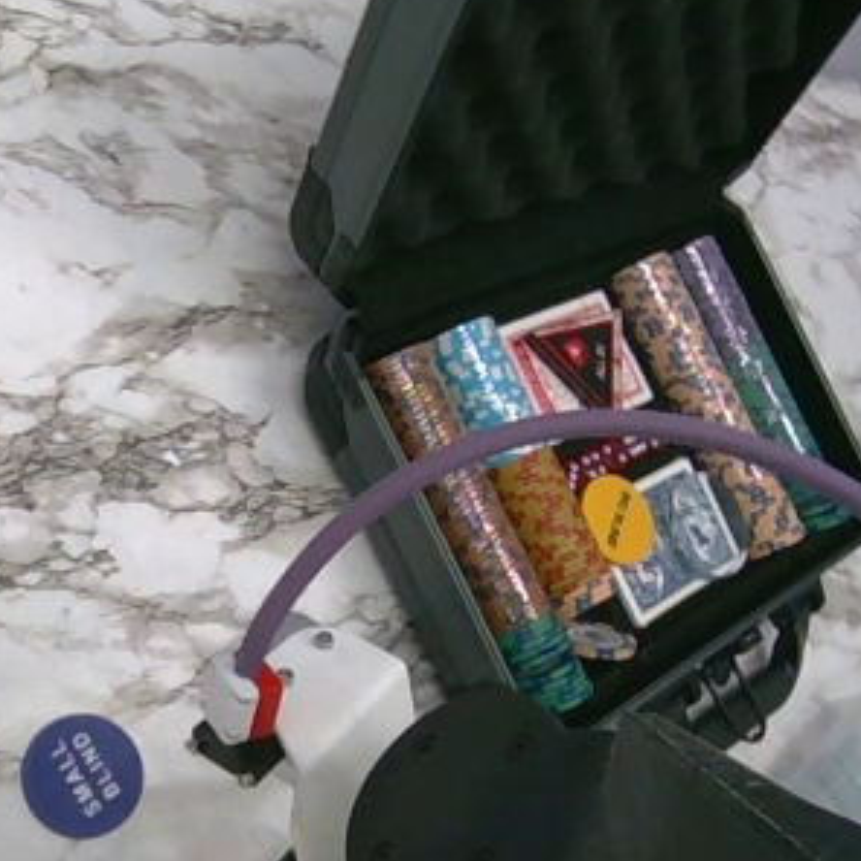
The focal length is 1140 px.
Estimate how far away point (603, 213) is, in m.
0.587
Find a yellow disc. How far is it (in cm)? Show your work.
Pixel: (621, 516)
Endpoints: (599, 474), (639, 562)
Apparent size = √((639 − 599)² + (562 − 474)²) = 97 px
Real size ≈ 4.9 cm
Depth = focal length × real size ÷ apparent size = 1140 × 4.9 ÷ 97 = 57.6 cm
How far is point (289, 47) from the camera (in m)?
0.583
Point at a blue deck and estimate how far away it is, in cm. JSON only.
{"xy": [687, 536], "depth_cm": 59.9}
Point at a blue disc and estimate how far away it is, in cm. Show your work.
Pixel: (79, 775)
Endpoints: (37, 820), (124, 733)
Apparent size = √((124 − 37)² + (820 − 733)²) = 123 px
Real size ≈ 4.7 cm
Depth = focal length × real size ÷ apparent size = 1140 × 4.7 ÷ 123 = 43.6 cm
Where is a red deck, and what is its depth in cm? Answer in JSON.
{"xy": [525, 338], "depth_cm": 58.0}
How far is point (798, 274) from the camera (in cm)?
76.6
